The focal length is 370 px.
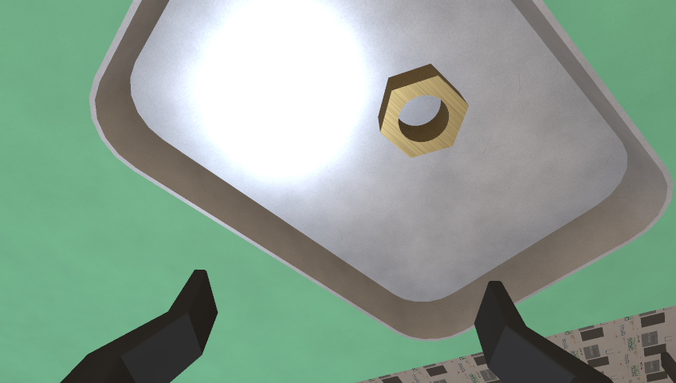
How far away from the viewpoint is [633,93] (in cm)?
19.7

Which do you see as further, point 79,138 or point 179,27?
point 79,138

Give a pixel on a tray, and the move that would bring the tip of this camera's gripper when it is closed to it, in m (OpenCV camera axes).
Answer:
(342, 191), offset (0.000, -0.037, 0.107)

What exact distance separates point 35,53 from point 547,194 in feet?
0.987

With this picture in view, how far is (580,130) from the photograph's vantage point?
0.206 metres

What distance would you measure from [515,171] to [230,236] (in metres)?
0.192

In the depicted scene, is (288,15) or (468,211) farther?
(468,211)

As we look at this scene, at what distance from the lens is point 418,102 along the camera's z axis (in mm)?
200

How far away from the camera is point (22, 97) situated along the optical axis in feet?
0.686

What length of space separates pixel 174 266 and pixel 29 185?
0.107 metres

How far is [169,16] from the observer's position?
0.590 ft

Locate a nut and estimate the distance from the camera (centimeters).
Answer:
(430, 131), 19.7 centimeters

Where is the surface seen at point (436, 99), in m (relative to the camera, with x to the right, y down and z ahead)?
(0.053, -0.049, 0.199)

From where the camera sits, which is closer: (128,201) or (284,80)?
(284,80)

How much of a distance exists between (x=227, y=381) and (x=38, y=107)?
0.293 meters

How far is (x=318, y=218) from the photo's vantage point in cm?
24.7

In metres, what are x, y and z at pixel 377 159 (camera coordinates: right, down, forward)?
(0.024, -0.019, 0.221)

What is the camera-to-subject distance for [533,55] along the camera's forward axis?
7.27 inches

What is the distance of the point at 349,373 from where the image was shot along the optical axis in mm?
355
